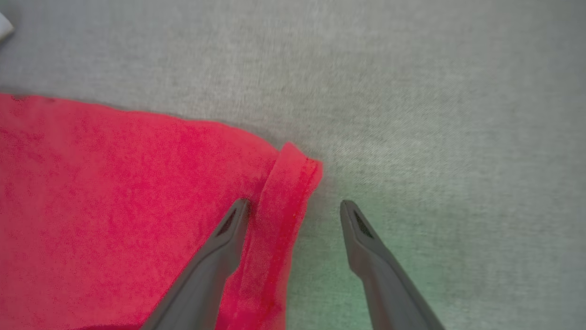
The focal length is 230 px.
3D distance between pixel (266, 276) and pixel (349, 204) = 5.5 cm
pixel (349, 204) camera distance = 10.0 cm
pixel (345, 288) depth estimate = 11.5 cm
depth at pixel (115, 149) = 13.0 cm
